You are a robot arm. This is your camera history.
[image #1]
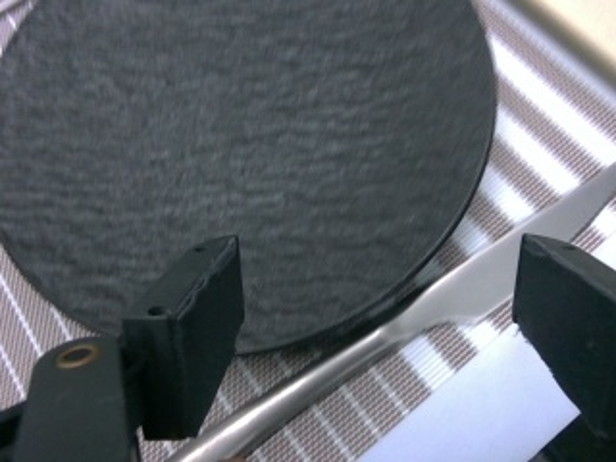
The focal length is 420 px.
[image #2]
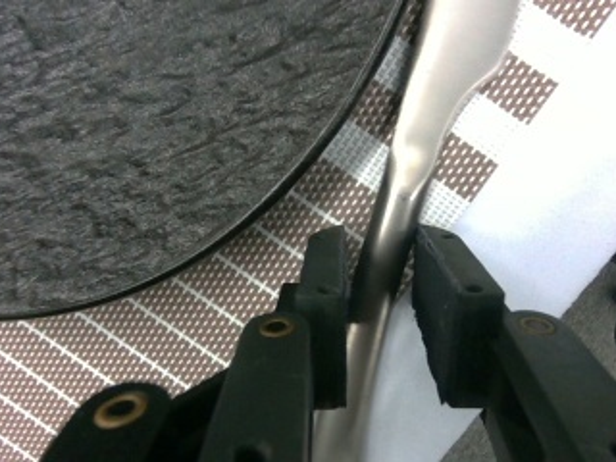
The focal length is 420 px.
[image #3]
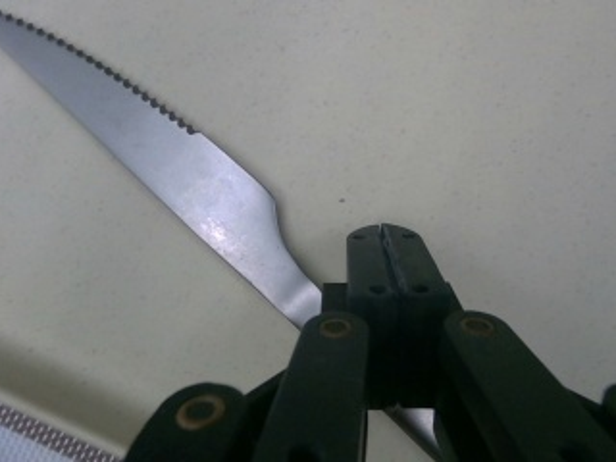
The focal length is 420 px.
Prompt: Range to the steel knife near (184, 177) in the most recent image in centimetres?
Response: The depth is 12.1 cm.

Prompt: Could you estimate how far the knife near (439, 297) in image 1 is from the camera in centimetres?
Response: Close to 16.3 cm.

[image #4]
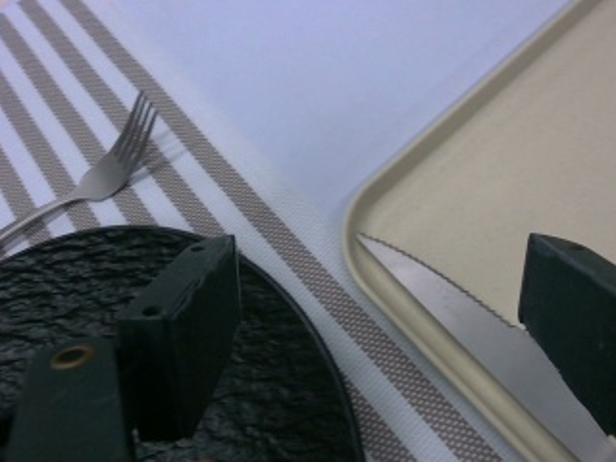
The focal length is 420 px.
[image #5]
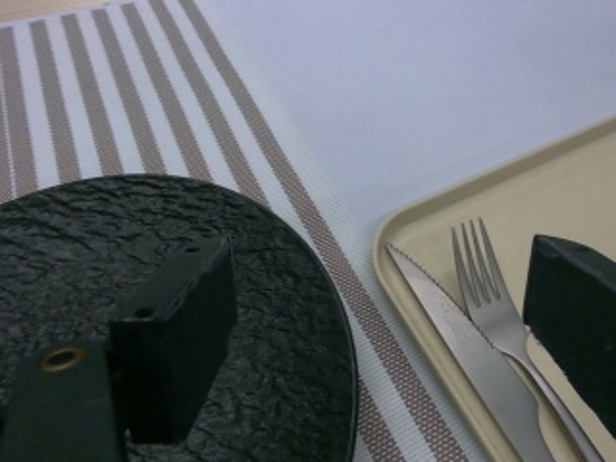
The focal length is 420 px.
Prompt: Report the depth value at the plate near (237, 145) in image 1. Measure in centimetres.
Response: 18.2 cm, roughly.

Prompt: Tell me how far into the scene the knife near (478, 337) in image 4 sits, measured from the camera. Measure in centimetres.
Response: About 15.9 cm.

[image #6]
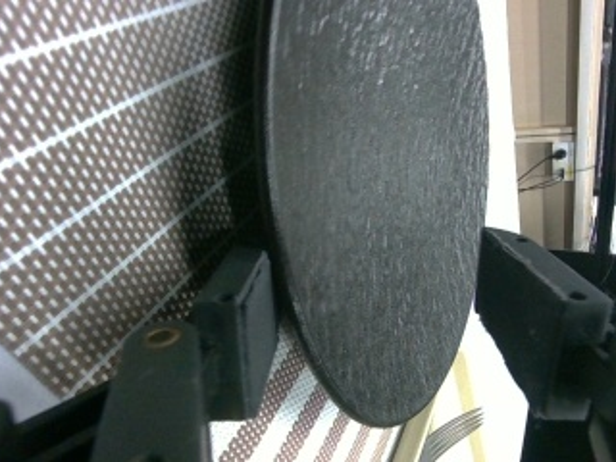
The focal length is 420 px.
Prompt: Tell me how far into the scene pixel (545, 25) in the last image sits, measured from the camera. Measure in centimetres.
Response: 112.5 cm or so.

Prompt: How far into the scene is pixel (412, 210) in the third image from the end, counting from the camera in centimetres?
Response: I'd say 18.6 cm.

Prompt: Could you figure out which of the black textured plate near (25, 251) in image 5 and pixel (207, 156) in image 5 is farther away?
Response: I think pixel (207, 156) in image 5.

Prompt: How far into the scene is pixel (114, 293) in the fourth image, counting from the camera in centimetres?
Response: It's about 18.6 cm away.

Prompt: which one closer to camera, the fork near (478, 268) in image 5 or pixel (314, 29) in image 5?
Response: The fork near (478, 268) in image 5, it seems.

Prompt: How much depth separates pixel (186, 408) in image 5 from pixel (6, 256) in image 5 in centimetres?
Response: The gap is 13.0 cm.

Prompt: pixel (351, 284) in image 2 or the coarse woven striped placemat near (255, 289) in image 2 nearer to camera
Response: It looks like pixel (351, 284) in image 2 is nearer.

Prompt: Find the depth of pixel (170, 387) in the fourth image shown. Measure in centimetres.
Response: Roughly 7.1 cm from the viewpoint.

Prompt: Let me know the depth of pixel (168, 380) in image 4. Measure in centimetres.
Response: Close to 7.0 cm.

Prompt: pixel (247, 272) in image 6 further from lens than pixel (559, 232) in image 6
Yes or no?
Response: no

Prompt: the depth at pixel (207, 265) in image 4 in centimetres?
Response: I'd estimate 8.8 cm.

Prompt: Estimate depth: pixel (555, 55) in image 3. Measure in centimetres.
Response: Maybe 11.1 cm.

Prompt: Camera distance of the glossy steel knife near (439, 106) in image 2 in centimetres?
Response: Looks like 8.4 cm.

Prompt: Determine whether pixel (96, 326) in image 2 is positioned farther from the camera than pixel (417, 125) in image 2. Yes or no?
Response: yes

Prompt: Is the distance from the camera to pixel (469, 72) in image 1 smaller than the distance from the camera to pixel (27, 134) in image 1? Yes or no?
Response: yes

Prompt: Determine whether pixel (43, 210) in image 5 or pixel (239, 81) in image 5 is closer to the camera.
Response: Pixel (43, 210) in image 5 sits closer.

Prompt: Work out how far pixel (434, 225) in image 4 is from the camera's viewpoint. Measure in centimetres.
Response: 18.1 cm or so.

